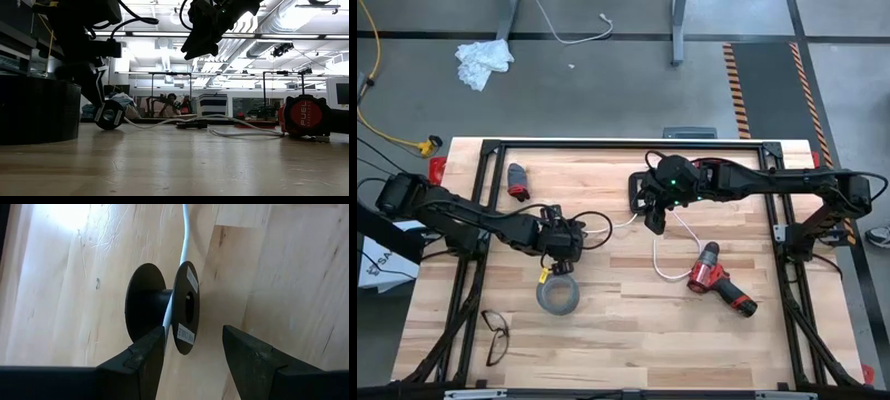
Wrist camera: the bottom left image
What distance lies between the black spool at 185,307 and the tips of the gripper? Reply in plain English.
The fingertips are 0.8 inches from the black spool at 185,307.

